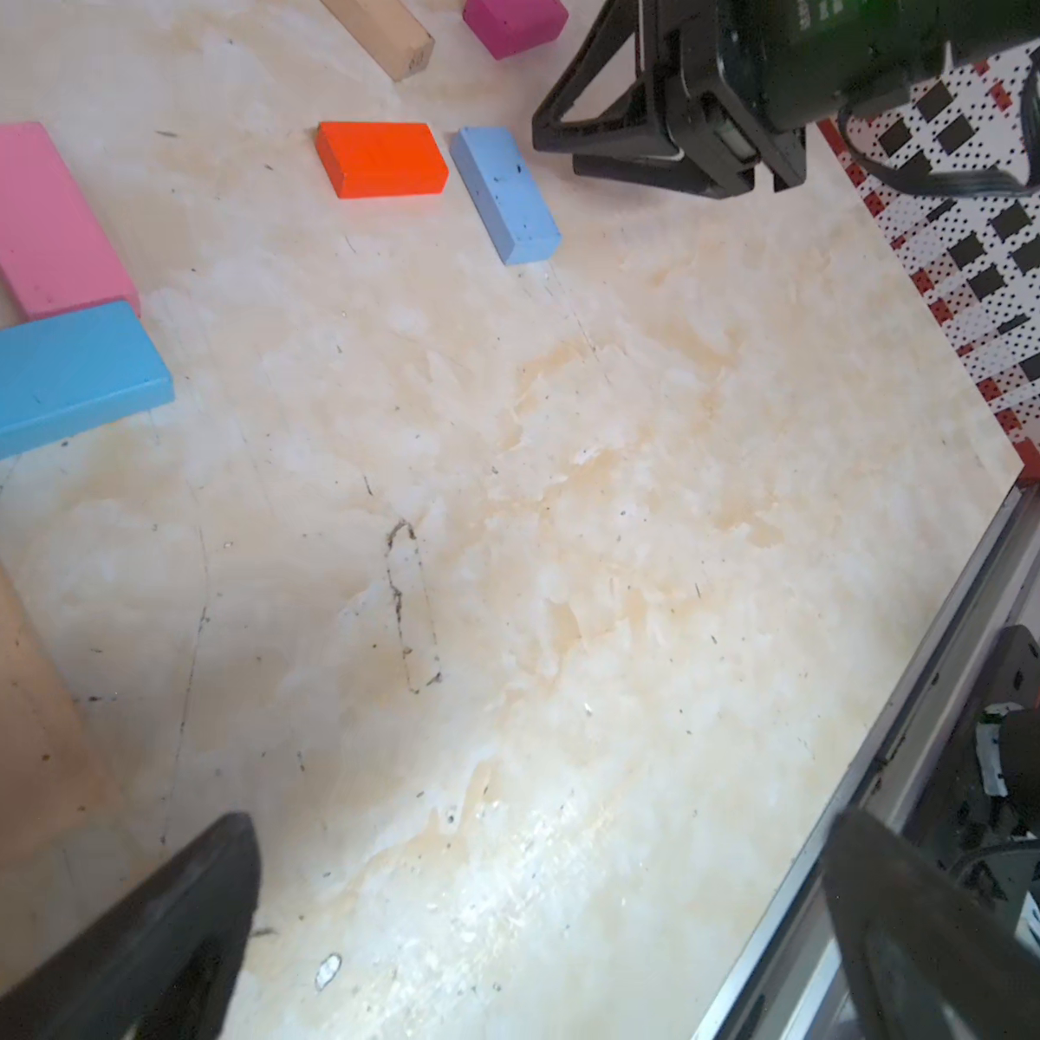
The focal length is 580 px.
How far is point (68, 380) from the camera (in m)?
0.166
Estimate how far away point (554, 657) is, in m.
0.227
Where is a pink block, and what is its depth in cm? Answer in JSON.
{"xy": [32, 214], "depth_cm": 17.4}
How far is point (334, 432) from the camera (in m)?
0.213
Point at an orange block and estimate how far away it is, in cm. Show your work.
Position in the image: (379, 157)
Endpoints: (321, 160), (444, 160)
Size in pixels = 444 − 321 = 123 px
True size ≈ 5.2 cm
Distance from the camera = focal length × true size / size in pixels = 580 × 5.2 / 123 = 24.5 cm
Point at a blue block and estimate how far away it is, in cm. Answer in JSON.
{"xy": [3, 392], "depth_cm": 15.8}
